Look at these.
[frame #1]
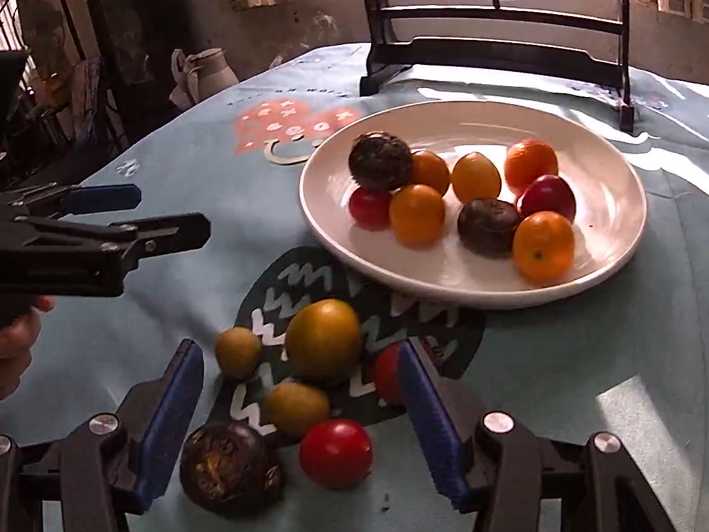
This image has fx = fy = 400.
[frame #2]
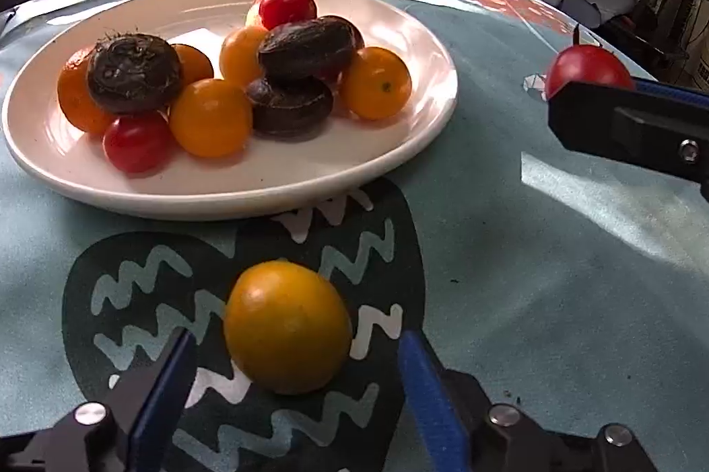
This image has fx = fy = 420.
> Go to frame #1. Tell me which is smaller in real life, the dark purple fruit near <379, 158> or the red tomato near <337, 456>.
The red tomato
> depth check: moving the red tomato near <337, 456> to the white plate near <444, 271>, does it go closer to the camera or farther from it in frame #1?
Farther
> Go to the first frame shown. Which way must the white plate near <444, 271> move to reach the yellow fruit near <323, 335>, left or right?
Left
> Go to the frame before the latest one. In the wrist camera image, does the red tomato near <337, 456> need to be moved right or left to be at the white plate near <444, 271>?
Right
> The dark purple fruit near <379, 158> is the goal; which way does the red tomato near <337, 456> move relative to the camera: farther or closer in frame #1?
Farther
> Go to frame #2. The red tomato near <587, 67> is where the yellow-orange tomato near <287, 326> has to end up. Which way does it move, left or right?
Right
